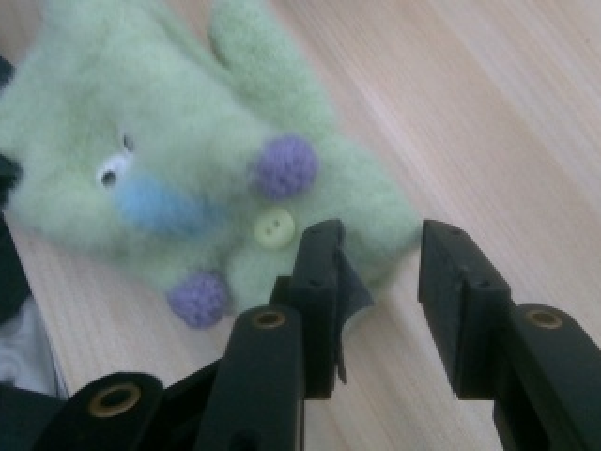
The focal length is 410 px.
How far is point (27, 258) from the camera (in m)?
0.145
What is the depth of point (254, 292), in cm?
10.1
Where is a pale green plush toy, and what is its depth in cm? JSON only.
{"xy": [151, 109], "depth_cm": 10.4}
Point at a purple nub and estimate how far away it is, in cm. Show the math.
Position in the image: (198, 295)
Edge pixels: (186, 279), (216, 322)
Size in pixels = sqrt((216 - 186)**2 + (322 - 279)**2) = 52 px
Real size ~ 1.4 cm
Depth = focal length * real size / size in pixels = 410 * 1.4 / 52 = 11.0 cm
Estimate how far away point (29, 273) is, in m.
0.144
